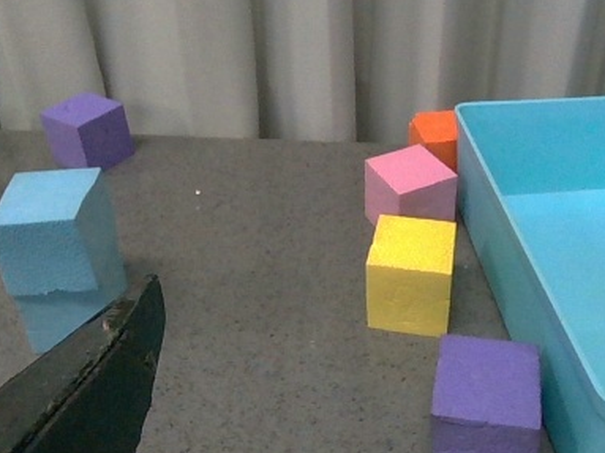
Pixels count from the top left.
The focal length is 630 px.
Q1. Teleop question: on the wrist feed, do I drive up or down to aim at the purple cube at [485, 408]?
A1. down

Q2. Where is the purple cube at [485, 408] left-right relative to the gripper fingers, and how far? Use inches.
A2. right 2.4 inches

